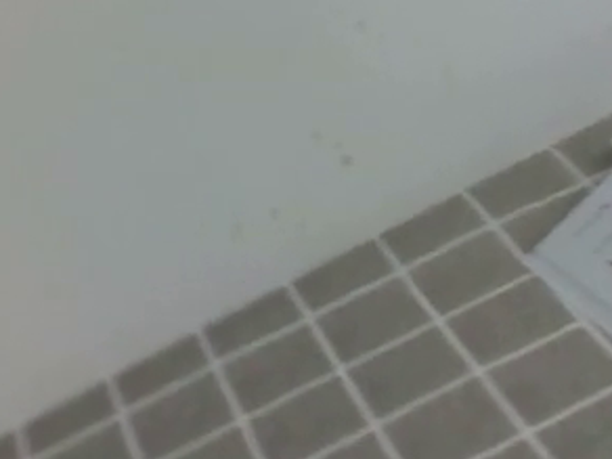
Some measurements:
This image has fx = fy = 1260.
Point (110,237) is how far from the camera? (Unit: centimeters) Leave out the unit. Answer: 57.4
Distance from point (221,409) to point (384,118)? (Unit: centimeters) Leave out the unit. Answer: 15.5
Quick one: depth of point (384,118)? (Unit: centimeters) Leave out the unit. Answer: 59.6
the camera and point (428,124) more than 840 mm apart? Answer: No
